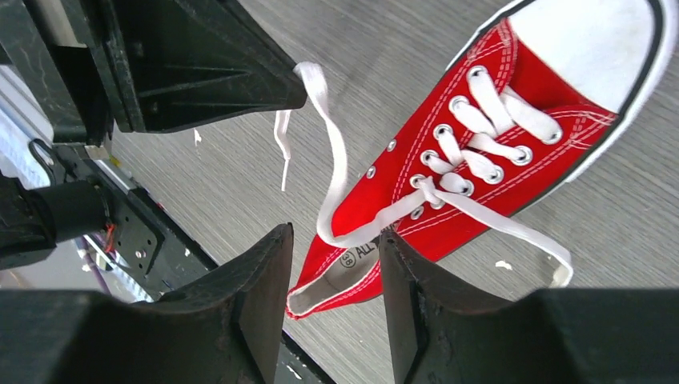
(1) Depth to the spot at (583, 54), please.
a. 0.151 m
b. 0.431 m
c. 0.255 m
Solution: a.
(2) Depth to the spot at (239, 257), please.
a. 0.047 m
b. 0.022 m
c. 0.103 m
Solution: c.
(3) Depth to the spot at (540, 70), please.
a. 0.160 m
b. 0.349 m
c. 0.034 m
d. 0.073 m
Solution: a.
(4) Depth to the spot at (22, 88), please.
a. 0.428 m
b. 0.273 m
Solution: a.
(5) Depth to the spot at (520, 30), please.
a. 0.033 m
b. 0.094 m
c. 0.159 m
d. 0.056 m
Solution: c.
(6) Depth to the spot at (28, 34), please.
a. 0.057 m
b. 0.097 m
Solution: b.
